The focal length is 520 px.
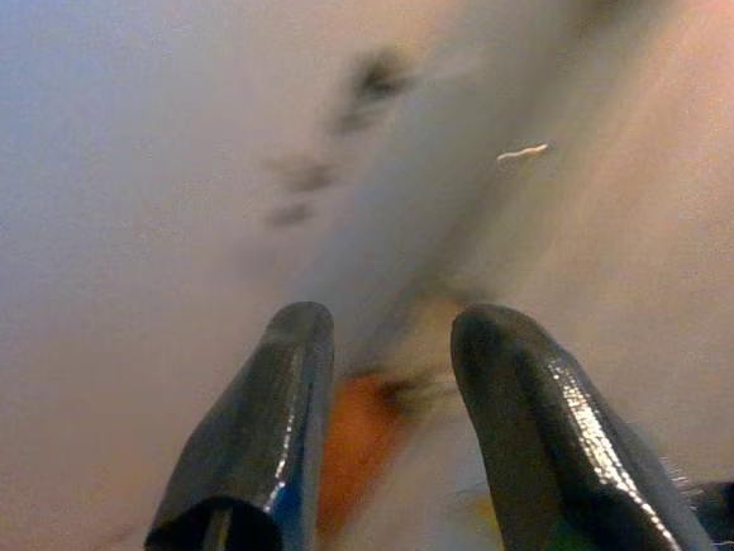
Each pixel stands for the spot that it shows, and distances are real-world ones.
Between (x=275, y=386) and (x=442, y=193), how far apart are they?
2.792ft

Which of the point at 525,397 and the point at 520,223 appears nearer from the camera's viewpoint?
the point at 525,397

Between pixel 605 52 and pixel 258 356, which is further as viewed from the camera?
pixel 605 52

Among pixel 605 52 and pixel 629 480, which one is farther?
pixel 605 52

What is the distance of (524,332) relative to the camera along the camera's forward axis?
0.267 feet

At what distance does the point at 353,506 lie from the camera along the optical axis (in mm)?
1000

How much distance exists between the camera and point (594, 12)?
35.52 inches

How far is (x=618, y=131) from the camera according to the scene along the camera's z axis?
2.839 ft

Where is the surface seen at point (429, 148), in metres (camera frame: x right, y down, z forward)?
(0.102, -0.204, 0.832)

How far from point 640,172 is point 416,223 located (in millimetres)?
378

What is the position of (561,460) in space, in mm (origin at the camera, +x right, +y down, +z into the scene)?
(24, 23, 62)

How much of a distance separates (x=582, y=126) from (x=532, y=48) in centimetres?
15.9

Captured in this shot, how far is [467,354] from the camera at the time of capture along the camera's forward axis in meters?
0.095

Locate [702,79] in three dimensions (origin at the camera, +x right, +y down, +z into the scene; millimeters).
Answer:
(547, -320, 833)

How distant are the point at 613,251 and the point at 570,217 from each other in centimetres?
9.1

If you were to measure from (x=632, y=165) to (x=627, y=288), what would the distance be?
8.15 inches

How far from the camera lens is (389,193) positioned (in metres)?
0.834

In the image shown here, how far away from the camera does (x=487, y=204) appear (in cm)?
94.2

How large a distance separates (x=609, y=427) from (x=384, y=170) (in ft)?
2.525

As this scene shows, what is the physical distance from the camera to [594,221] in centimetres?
86.3

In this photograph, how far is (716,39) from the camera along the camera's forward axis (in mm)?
834
